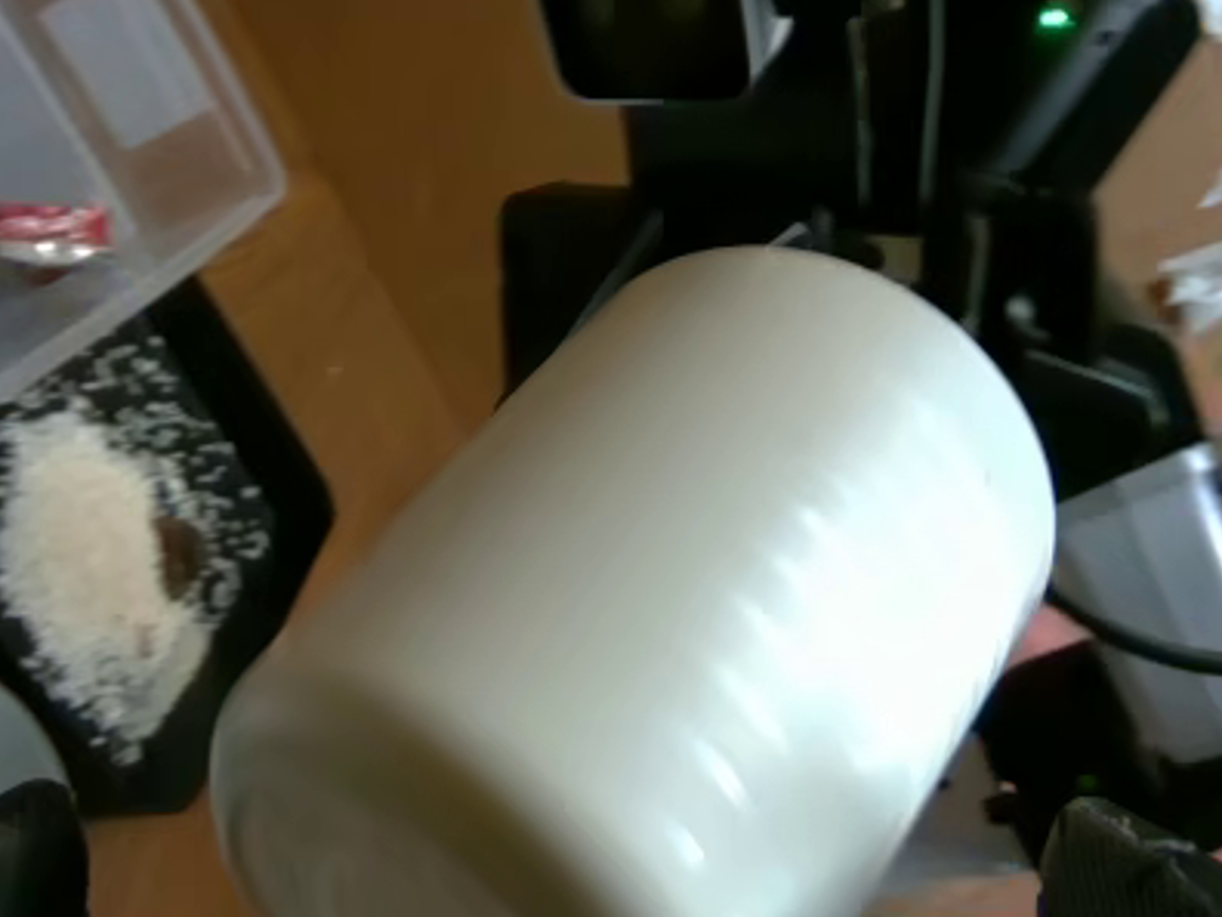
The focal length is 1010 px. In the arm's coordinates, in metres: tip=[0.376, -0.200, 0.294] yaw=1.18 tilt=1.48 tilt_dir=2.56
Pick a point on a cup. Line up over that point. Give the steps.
Cup: pixel (640, 603)
Going straight down, the gripper lands: left of the image
Gap right in the image ≈ -0.010 m, after correcting for the viewing angle (in raw pixels, the point is right of the landing spot)
Gap up in the image ≈ 0.016 m
Image right, in the arm's axes = (cos(yaw), sin(yaw)) = (cos(1.18), sin(1.18)) = (0.381, 0.925)
Image up, in the arm's axes = (-sin(yaw), cos(yaw)) = (-0.925, 0.381)
Move = gap right * image right + gap up * image up = -0.010 * (0.381, 0.925) + 0.016 * (-0.925, 0.381) = (-0.019, -0.003) m
Target = tip + move = (0.376, -0.200) + (-0.019, -0.003) = (0.357, -0.203) m
Length of the move = sqrt((-0.019)^2 + (-0.003)^2) = 0.019 m
Lined up already (within 0.02 m)? 0.019 < 0.02, so yes
